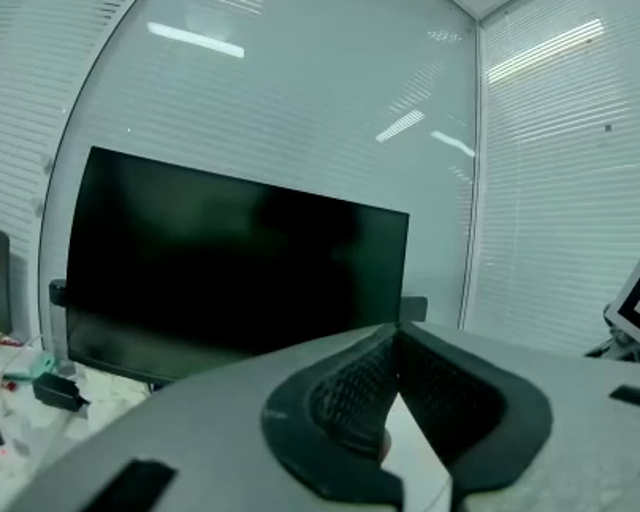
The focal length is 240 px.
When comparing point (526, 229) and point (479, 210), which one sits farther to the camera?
point (479, 210)

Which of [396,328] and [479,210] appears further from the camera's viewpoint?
[479,210]

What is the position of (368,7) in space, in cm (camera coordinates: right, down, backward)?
(10.5, -84.5, -54.4)

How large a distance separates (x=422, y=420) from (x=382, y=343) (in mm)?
40

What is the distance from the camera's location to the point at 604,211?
1.093ft

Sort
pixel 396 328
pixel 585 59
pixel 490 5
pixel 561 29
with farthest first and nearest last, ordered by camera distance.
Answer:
pixel 490 5, pixel 561 29, pixel 585 59, pixel 396 328

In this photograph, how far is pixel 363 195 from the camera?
2.085 ft

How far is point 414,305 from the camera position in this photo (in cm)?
67.3

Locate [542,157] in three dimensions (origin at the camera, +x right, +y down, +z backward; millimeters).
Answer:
(689, -290, -494)

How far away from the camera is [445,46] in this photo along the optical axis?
2.113 feet

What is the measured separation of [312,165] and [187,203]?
32.1cm

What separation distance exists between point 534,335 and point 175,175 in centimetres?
96.2

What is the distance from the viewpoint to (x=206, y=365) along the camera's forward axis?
402 millimetres

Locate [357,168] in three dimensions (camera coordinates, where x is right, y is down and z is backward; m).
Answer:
(0.095, -0.238, -0.621)

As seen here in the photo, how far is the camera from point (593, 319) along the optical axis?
37.2 centimetres

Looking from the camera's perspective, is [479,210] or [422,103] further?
[479,210]

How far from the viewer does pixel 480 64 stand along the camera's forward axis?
0.68m

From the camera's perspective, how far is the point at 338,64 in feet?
1.83

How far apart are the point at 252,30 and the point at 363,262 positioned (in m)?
0.67

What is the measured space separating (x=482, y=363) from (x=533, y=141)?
2.877 ft

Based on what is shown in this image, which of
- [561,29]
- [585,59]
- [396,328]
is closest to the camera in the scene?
[396,328]

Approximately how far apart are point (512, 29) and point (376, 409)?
1.32 m

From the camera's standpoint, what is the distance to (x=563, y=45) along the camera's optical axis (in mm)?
327
